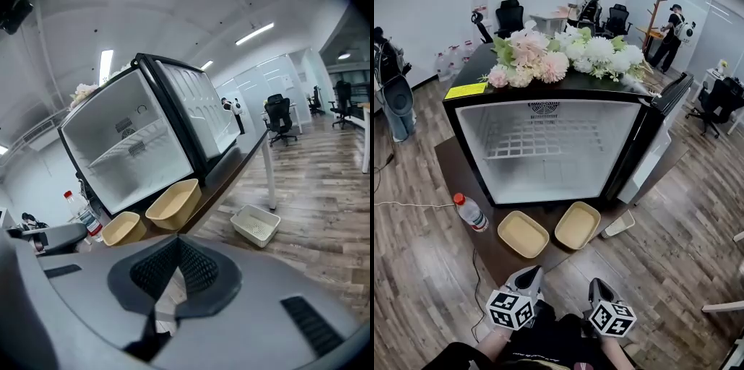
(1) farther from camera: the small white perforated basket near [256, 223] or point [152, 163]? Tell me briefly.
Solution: It's the small white perforated basket near [256, 223].
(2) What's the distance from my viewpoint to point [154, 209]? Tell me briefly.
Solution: Close to 308 mm.
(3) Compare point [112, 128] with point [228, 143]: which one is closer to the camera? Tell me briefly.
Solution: It's point [228, 143].
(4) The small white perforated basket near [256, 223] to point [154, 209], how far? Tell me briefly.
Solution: Looks like 1038 mm.
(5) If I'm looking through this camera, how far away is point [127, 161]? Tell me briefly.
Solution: The depth is 541 mm.
